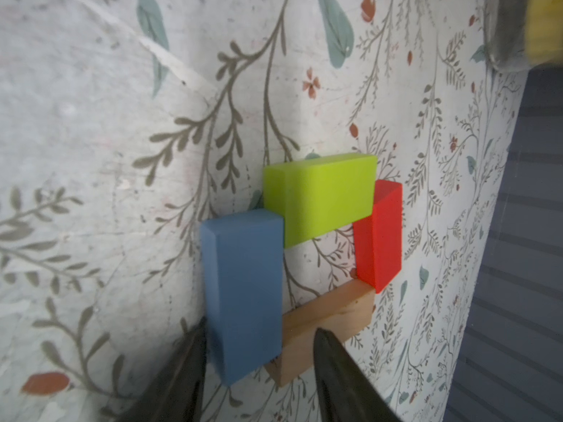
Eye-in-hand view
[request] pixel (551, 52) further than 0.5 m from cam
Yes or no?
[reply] no
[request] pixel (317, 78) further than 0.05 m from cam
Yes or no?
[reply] yes
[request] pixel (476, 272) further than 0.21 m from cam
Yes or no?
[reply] yes
